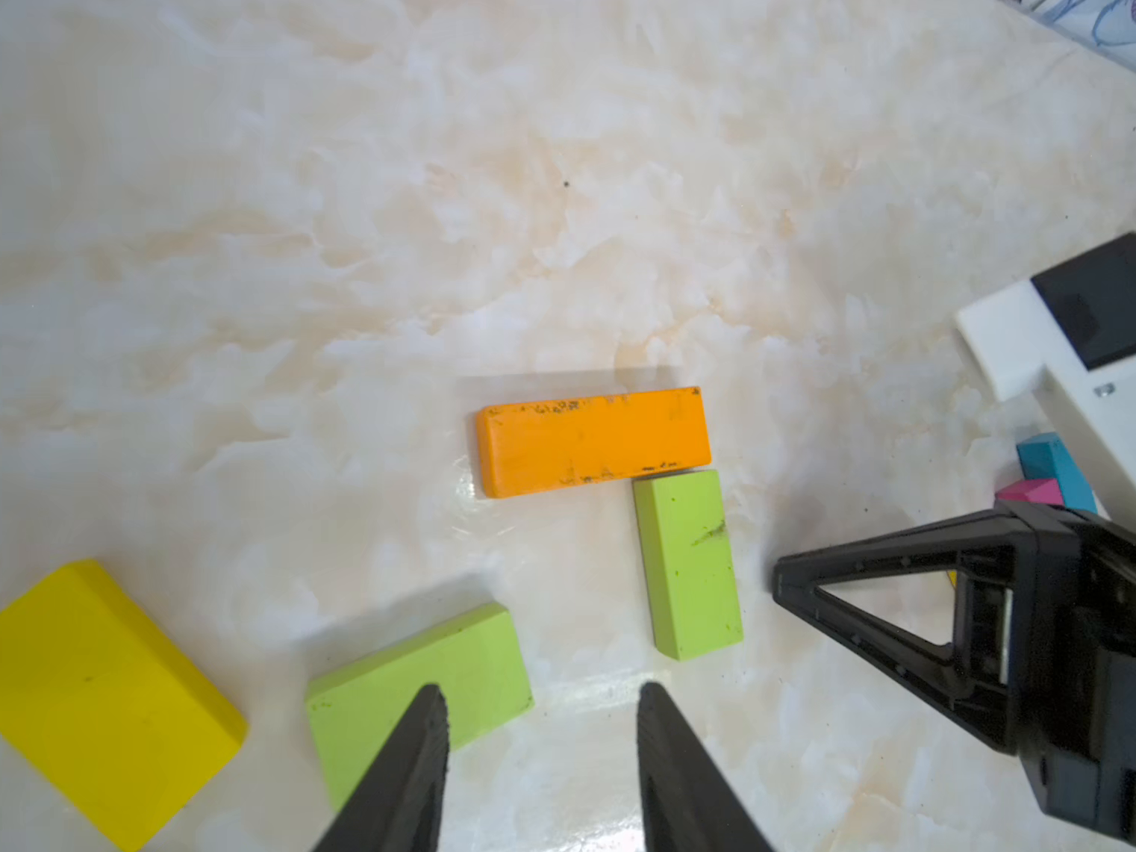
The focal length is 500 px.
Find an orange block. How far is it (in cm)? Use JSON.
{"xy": [590, 440], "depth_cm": 17.3}
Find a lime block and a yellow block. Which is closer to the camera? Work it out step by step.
Lime block: at (690, 566), depth ≈ 18.0 cm
Yellow block: at (91, 704), depth ≈ 11.9 cm
Depths: 11.9 < 18.0
Closer: yellow block
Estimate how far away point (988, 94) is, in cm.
32.1
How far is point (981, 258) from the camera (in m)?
0.295
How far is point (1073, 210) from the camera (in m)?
0.341
